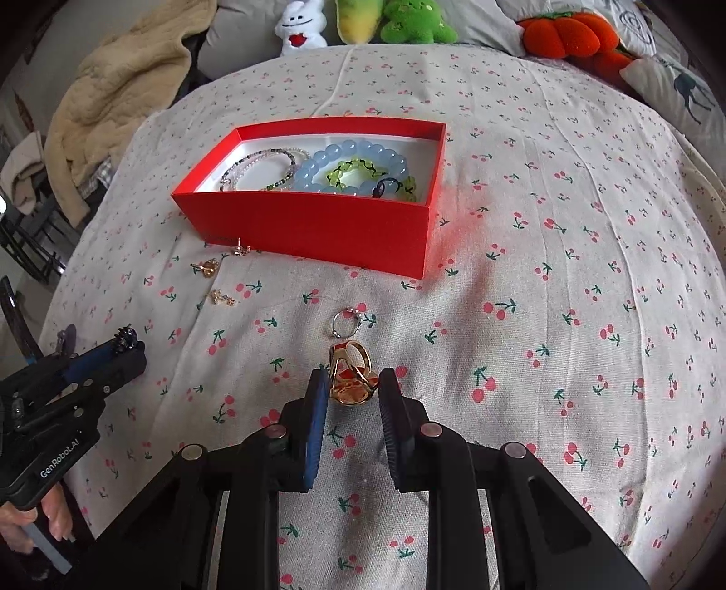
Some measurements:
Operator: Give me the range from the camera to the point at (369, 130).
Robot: 6.8 in
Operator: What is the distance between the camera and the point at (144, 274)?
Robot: 8.0 in
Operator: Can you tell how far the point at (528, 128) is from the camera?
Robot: 8.7 in
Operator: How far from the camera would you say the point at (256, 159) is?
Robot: 7.6 in
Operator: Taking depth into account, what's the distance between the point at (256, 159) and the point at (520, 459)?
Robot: 9.6 in
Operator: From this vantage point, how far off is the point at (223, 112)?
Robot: 13.9 in
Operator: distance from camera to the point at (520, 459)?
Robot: 2.3 in
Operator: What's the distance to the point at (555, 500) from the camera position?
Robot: 1.7 in
